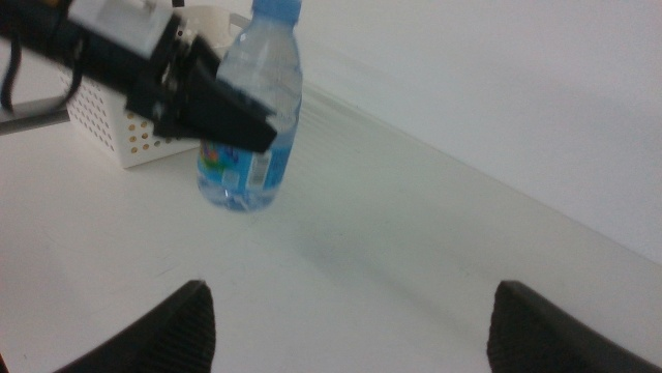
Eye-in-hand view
aim check on the bottle at (261,75), tolerance 4.6cm -> No
how far in front of the tool tip is the bottle at (261,75), along the approach -> ~21.3cm
